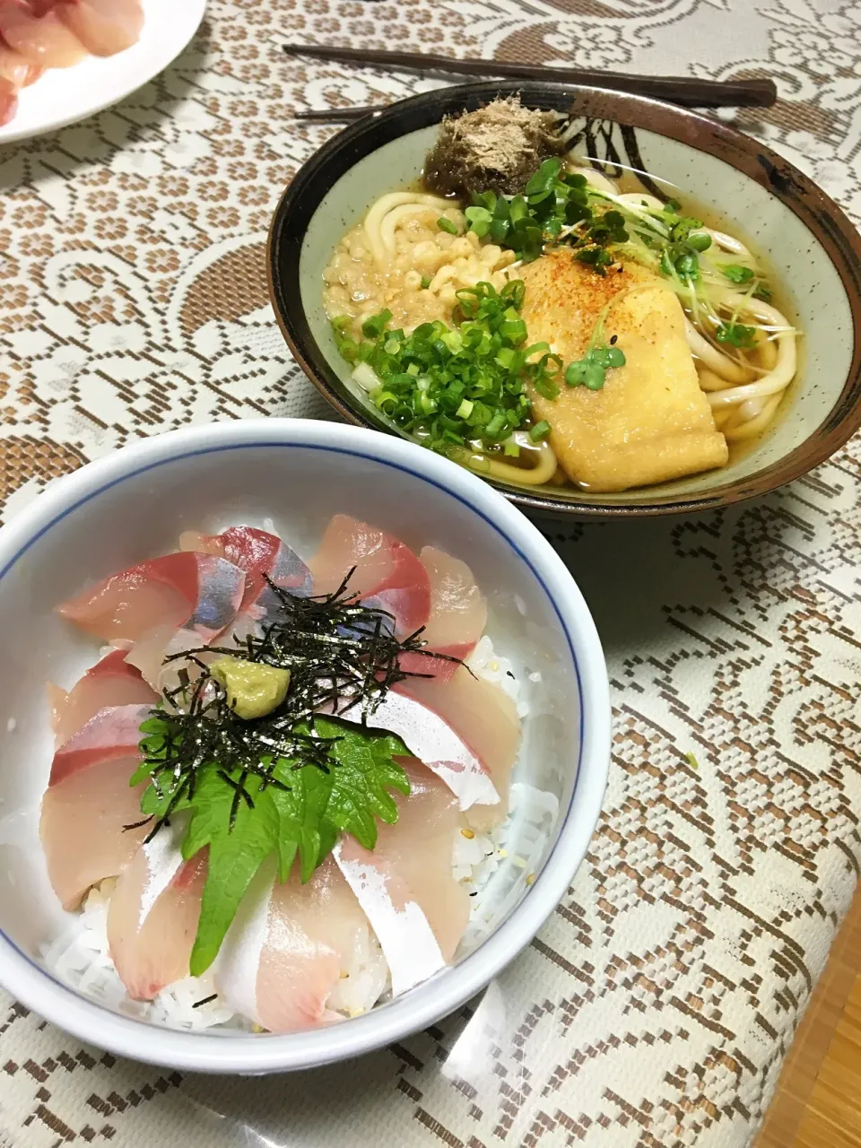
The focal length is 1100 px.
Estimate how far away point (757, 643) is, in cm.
32.4
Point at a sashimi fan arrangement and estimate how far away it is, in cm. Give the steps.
Location: (279, 776)
Endpoints: (173, 1020), (380, 533)
Size in pixels = sqrt((380 - 173)^2 + (1020 - 533)^2) = 529 px
Physical size: about 11.9 cm
Depth = focal length * physical size / size in pixels = 1100 * 11.9 / 529 = 24.7 cm
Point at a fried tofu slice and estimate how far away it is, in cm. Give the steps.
Location: (631, 394)
Endpoints: (562, 249), (666, 479)
Size in pixels = sqrt((666 - 562)^2 + (479 - 249)^2) = 252 px
Physical size: about 7.8 cm
Depth = focal length * physical size / size in pixels = 1100 * 7.8 / 252 = 34.0 cm
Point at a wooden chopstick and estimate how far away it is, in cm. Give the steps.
Location: (562, 74)
Endpoints: (283, 47), (776, 95)
Size in pixels = sqrt((776 - 283)^2 + (95 - 47)^2) = 495 px
Physical size: about 20.3 cm
Depth = focal length * physical size / size in pixels = 1100 * 20.3 / 495 = 45.1 cm
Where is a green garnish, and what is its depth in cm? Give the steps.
Location: (279, 751)
Endpoints: (193, 975), (372, 610)
Size in pixels = sqrt((372 - 193)^2 + (975 - 610)^2) = 407 px
Physical size: about 9.1 cm
Depth = focal length * physical size / size in pixels = 1100 * 9.1 / 407 = 24.6 cm
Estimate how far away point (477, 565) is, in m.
0.274
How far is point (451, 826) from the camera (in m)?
0.249
